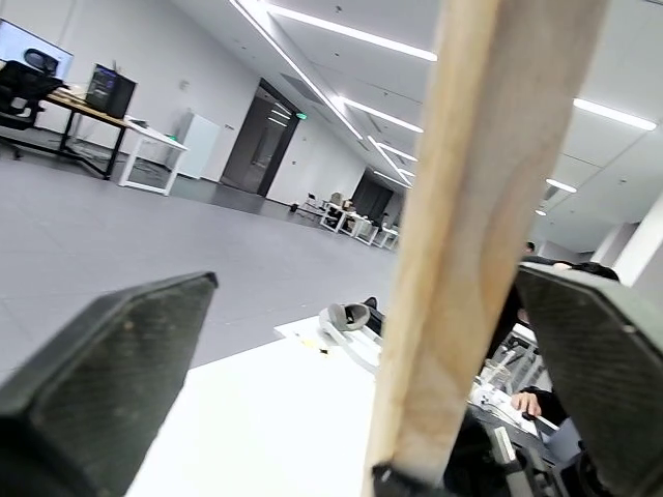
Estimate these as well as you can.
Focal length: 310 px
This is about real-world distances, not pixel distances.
**Measure how far pixel (104, 346) and pixel (133, 451) are from each other.**
1.0 in

**Quick one: depth of pixel (440, 230)?**
3.6 in

**the depth at pixel (133, 451)?**
2.5 in

**is pixel (374, 328) nearer to camera compared to pixel (104, 346)**
no

